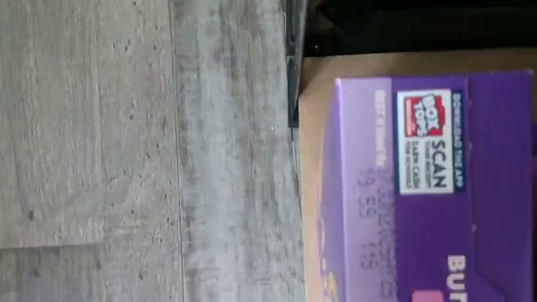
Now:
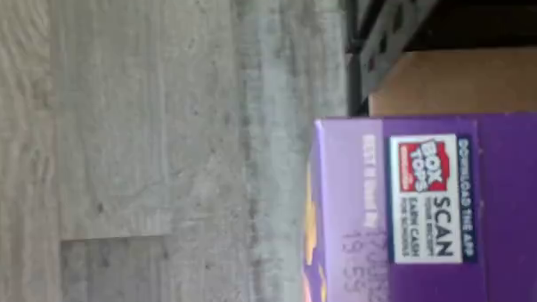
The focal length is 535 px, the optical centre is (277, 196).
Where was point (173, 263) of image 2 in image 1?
[105, 272]
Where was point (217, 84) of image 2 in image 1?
[154, 87]
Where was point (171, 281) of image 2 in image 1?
[103, 292]
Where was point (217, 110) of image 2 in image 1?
[153, 115]
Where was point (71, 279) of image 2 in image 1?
[1, 288]
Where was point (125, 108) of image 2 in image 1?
[58, 112]
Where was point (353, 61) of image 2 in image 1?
[290, 64]
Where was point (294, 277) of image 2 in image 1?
[231, 288]
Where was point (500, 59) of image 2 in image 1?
[432, 62]
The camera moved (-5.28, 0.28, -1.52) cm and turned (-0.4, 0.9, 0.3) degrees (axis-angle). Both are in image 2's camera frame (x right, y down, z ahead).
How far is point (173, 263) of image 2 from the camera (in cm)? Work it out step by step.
In image 1: (105, 272)
Lens distortion: small
Corrected for the turn = (105, 272) rotated by (0.4, -0.9, -0.3) degrees = (96, 270)
Parallax in x = 96 - 173 = -77 px
Pixels from centre = 96 - 277 = -181 px
Depth = (focal length * move right - pixels from centre * move ahead) / parallax = (535 * (-5.28) - (-181) * (-1.52)) / (-77) = (-2824.8 - 275.12) / (-77) = -3099.92 / (-77) = 40.3 cm
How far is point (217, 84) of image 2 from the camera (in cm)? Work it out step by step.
In image 1: (154, 87)
Lens distortion: small
Corrected for the turn = (154, 87) rotated by (0.4, -0.9, -0.3) degrees = (144, 83)
Parallax in x = 144 - 217 = -73 px
Pixels from centre = 144 - 277 = -133 px
Depth = (focal length * move right - pixels from centre * move ahead) / parallax = (535 * (-5.28) - (-133) * (-1.52)) / (-73) = (-2824.8 - 202.16) / (-73) = -3026.96 / (-73) = 41.5 cm
